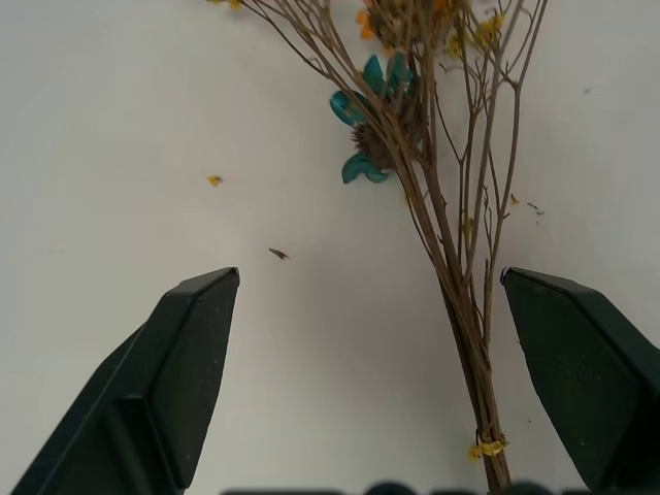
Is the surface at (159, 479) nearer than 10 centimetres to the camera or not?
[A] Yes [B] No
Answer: [A]
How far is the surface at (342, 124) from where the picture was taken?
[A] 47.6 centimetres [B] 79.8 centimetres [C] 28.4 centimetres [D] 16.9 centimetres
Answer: [D]
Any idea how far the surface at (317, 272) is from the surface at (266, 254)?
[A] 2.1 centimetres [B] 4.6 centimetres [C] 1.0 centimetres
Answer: [A]
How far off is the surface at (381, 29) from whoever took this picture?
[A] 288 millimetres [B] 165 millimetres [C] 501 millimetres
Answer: [B]
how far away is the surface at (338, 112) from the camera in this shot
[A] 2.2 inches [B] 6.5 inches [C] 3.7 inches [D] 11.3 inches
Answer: [B]
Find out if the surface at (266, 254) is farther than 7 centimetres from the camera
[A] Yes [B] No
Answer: [A]
